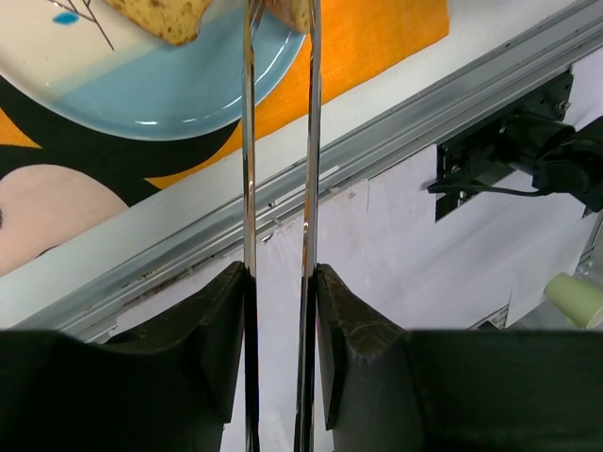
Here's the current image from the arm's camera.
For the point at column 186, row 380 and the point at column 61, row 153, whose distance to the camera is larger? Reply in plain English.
Ranking the point at column 186, row 380 and the point at column 61, row 153 by depth, the farther comes out as the point at column 61, row 153.
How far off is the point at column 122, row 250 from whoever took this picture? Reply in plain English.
The depth of the point at column 122, row 250 is 30.0cm.
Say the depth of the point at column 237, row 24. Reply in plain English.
The camera is separated from the point at column 237, row 24 by 23.9cm.
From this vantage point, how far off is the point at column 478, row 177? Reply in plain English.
The point at column 478, row 177 lies at roughly 46.2cm from the camera.
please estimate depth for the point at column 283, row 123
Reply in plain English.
The depth of the point at column 283, row 123 is 29.4cm.
